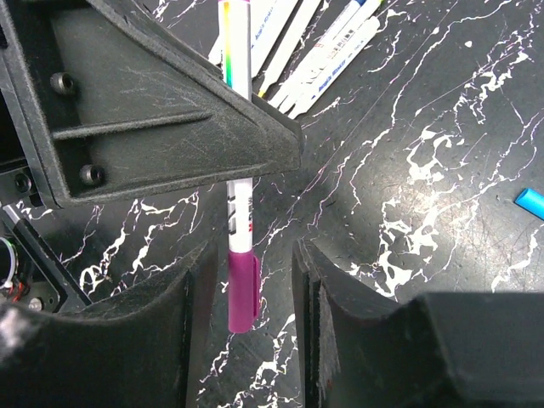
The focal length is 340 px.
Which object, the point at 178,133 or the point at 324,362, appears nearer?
the point at 324,362

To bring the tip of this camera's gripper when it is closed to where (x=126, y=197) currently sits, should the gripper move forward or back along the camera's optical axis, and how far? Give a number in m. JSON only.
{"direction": "back", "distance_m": 0.035}

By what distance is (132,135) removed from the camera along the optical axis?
11.4 cm

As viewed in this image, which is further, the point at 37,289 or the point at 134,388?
the point at 37,289

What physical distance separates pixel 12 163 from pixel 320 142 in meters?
0.223

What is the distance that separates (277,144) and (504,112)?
0.702ft

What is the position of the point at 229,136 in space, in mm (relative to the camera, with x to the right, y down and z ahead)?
(-15, -24, 115)

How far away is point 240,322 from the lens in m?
0.153

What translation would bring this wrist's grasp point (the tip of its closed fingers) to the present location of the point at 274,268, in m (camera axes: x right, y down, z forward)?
(0.009, 0.037, 0.147)

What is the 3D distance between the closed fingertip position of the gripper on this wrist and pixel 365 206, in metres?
0.150

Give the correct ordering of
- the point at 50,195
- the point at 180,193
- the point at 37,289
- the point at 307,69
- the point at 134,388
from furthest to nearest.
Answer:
the point at 37,289 > the point at 180,193 > the point at 307,69 > the point at 50,195 > the point at 134,388

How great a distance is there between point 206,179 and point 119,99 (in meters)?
0.039

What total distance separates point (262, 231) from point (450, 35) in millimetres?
219

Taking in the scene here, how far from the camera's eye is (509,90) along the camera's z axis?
0.791 feet

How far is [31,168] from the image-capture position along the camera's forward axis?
104 millimetres

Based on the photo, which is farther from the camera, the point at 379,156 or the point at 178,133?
the point at 379,156

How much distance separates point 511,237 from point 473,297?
0.251 metres

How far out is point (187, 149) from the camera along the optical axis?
117mm

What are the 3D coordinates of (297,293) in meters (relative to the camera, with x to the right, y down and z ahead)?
(0.009, 0.033, 0.126)

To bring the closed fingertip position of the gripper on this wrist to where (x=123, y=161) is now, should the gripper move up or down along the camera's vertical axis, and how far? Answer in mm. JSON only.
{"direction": "up", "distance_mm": 33}

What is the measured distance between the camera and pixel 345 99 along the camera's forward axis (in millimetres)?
282

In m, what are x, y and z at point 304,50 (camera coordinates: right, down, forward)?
(0.029, -0.140, 0.297)

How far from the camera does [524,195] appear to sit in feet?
0.745

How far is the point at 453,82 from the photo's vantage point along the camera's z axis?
0.254m

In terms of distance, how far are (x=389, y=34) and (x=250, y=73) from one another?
0.686 ft

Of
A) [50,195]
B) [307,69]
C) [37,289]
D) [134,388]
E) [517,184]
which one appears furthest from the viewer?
[37,289]

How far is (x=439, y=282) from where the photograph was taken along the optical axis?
25.0 cm
